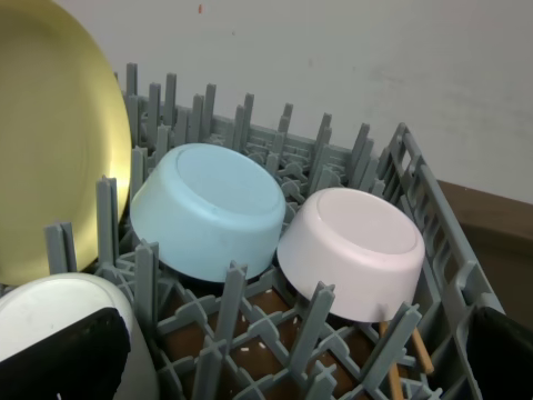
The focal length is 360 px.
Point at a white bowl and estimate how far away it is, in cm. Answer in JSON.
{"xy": [350, 246], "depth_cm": 24.3}
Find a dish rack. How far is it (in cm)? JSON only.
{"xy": [310, 166], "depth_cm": 51.4}
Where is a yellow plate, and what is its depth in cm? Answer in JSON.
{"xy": [31, 126], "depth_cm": 24.3}
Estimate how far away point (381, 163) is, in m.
0.537
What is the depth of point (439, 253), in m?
0.299
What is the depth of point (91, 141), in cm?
29.4
